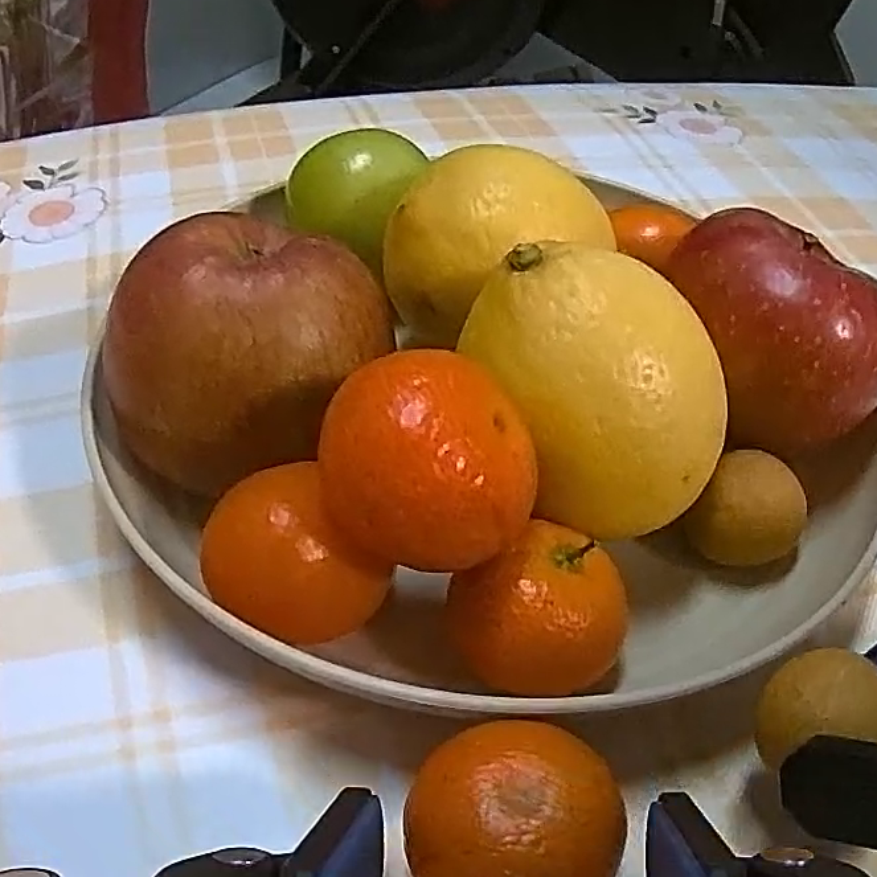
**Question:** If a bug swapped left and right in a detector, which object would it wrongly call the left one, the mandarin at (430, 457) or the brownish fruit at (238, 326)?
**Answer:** the mandarin

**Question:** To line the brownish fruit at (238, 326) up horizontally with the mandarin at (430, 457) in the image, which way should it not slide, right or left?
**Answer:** left

